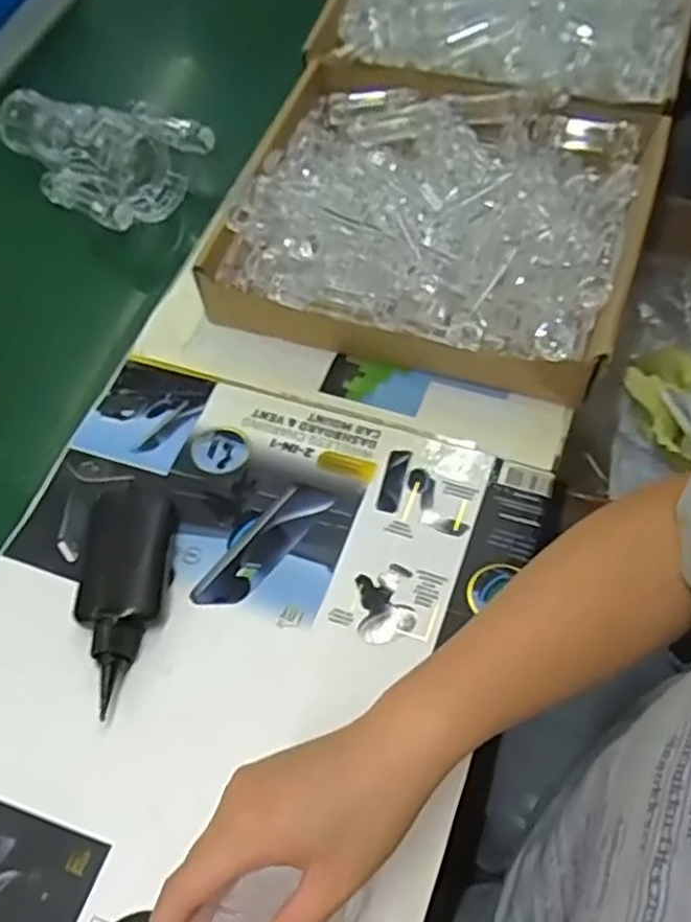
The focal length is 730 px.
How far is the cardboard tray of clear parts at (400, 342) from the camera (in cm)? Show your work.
Edge pixels: (241, 176), (636, 266)
Real span ≈ 31.8 cm
Span in pixels = sqrt((636 - 241)^2 + (266 - 176)^2) = 405 px
Depth = focal length * real span / span in pixels = 730 * 31.8 / 405 = 57.3 cm
